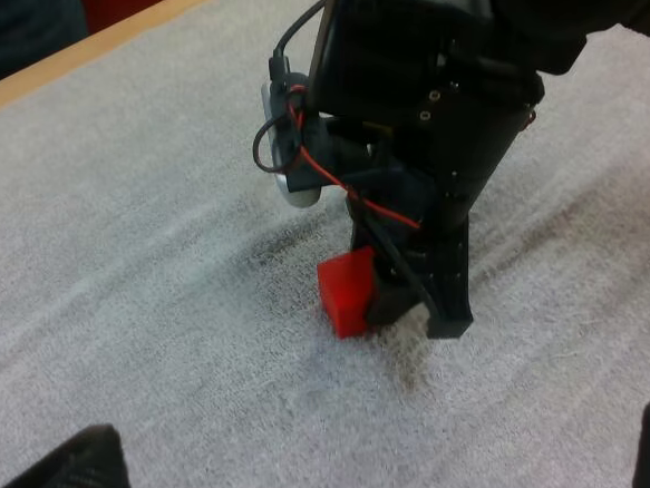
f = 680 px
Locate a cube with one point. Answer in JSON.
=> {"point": [349, 294]}
